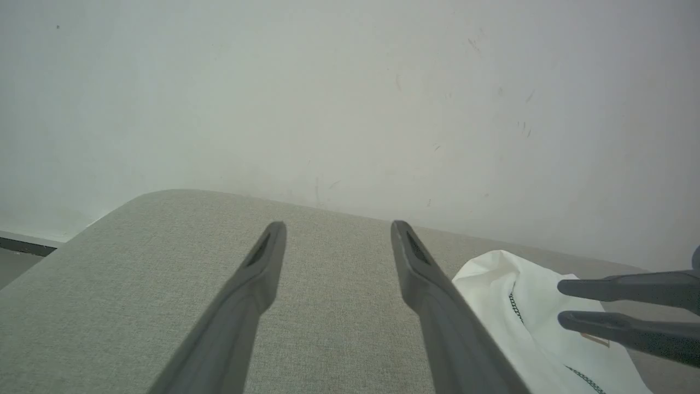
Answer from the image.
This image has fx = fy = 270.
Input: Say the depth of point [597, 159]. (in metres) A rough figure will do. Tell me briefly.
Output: The distance from the camera to point [597, 159] is 0.58 m.
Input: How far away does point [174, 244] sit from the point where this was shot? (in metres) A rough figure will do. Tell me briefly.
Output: Point [174, 244] has a depth from the camera of 0.32 m.
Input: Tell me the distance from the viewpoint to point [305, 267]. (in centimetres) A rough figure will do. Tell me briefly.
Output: Looking through the camera, point [305, 267] is about 32 cm away.
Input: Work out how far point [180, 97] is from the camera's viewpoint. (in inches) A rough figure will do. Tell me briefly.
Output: The distance between the lens and point [180, 97] is 21 in.
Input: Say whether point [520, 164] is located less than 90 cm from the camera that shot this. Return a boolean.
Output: true
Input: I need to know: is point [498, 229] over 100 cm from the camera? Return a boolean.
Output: false
